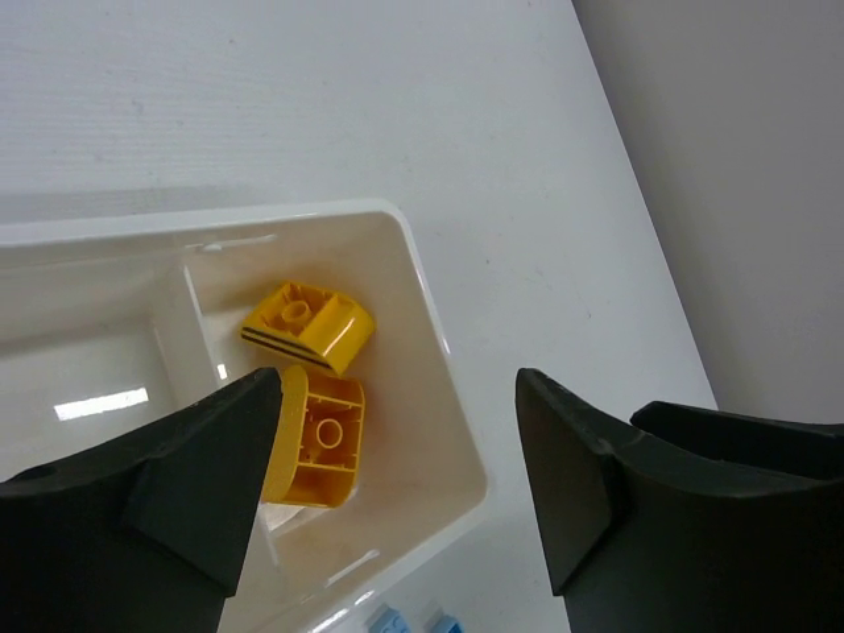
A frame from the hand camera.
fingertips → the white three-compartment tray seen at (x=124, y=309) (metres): 0.14
